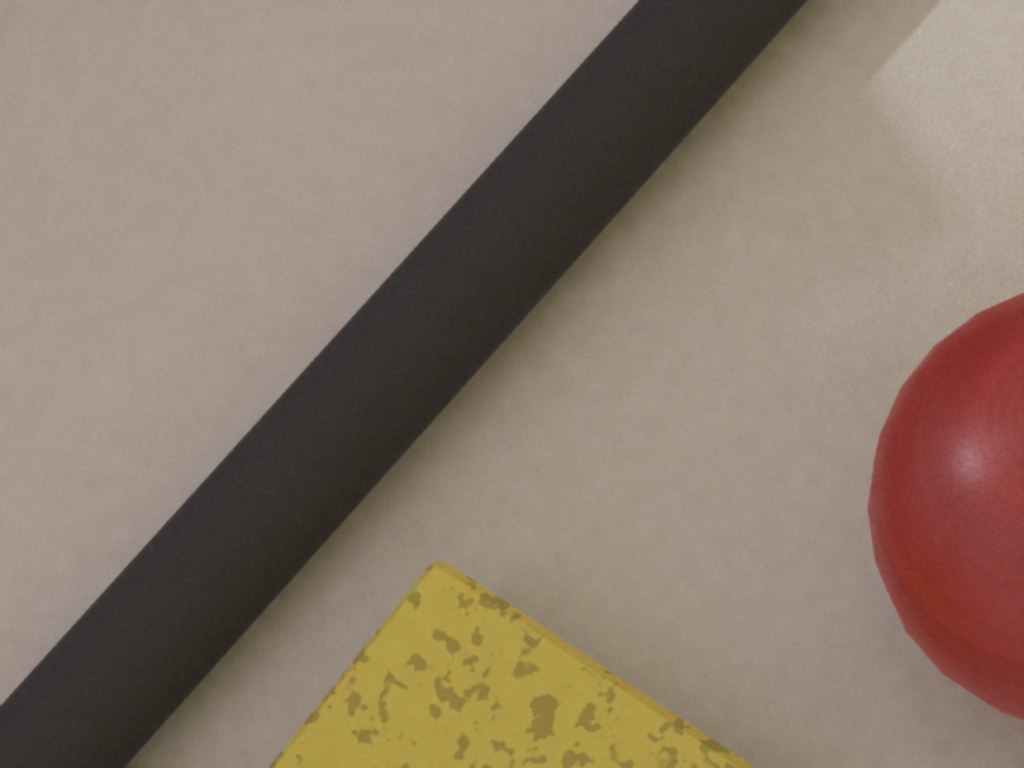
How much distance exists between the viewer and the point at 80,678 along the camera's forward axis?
22.65 inches

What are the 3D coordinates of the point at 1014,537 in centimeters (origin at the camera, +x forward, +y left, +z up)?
(49.8, -8.0, -2.4)

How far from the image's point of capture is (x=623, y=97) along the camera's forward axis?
604 millimetres

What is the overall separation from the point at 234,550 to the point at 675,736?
94 mm

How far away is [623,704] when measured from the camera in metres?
0.55

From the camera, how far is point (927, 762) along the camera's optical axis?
0.55 meters

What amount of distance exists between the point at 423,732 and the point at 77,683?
6.8cm

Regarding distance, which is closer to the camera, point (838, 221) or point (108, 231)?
point (838, 221)

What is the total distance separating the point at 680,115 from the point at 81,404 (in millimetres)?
134

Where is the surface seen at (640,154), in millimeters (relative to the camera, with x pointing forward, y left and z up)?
(606, -25, 44)

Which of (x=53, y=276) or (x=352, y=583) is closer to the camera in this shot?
(x=352, y=583)

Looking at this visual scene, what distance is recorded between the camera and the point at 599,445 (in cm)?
59.9

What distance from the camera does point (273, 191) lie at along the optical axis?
64.5 centimetres

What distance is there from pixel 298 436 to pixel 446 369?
0.102ft

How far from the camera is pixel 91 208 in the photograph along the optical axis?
0.66 m

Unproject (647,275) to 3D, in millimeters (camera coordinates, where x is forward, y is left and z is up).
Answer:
(614, -26, 21)

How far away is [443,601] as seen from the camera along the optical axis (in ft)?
1.85

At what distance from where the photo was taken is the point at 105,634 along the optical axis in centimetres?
57.8

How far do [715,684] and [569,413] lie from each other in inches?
2.54

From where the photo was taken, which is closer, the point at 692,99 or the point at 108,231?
the point at 692,99

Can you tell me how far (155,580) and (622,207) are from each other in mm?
117
